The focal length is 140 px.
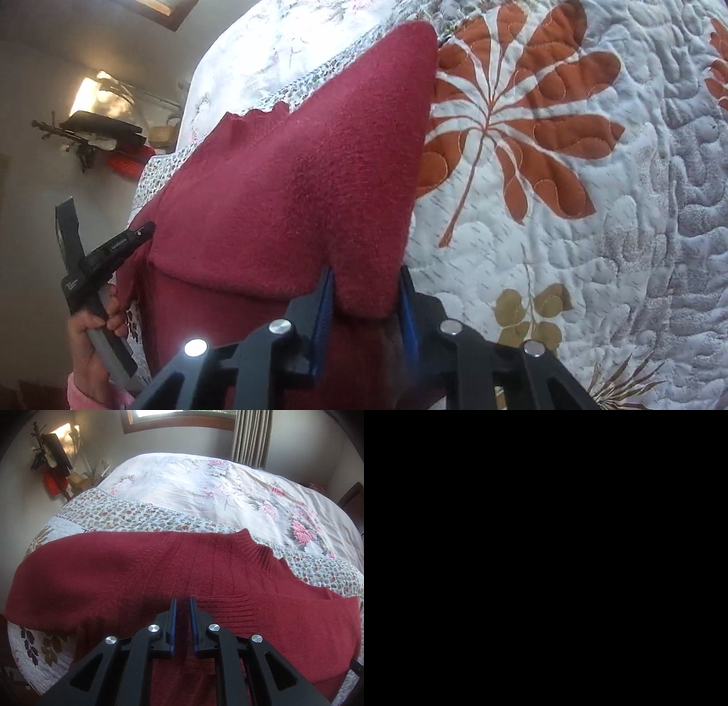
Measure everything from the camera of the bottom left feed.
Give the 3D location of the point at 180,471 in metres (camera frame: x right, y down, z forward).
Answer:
(-0.011, -0.544, 0.681)

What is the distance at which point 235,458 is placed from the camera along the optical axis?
1.046 m

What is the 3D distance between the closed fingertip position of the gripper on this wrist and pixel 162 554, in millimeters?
68

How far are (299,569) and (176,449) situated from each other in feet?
5.682

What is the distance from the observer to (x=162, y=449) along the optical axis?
126.0 cm

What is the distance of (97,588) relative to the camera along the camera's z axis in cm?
13.6

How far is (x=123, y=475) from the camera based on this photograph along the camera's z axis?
2.396ft

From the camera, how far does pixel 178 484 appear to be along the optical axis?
620 millimetres

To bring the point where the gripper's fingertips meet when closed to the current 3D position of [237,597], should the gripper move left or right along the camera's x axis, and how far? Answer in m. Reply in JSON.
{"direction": "right", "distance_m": 0.058}

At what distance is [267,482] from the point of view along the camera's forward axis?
58.5cm

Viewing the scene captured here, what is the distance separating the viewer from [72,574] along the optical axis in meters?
0.141

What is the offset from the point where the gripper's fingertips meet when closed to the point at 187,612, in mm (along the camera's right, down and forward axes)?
(6, 8, -8)

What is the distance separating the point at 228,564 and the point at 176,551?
0.074 m

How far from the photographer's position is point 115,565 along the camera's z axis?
15.7 centimetres

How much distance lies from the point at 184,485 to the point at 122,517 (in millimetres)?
459

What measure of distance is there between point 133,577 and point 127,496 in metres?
0.619

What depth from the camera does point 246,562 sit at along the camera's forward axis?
8.11 inches

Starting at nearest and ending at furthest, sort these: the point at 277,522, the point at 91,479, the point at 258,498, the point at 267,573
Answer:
the point at 267,573, the point at 277,522, the point at 258,498, the point at 91,479

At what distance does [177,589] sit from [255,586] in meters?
0.098

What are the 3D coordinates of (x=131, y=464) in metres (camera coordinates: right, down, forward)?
(-0.371, -0.731, 0.779)

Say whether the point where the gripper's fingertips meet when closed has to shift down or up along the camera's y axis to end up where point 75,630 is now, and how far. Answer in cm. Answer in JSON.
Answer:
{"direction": "down", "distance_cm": 3.4}

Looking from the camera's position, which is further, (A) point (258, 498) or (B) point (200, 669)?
(A) point (258, 498)

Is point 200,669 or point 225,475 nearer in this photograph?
point 200,669

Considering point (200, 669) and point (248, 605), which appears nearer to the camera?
point (200, 669)

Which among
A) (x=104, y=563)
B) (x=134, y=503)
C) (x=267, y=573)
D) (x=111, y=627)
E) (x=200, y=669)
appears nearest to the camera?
(x=200, y=669)

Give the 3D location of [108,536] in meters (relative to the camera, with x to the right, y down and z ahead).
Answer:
(-0.111, -0.043, 0.189)
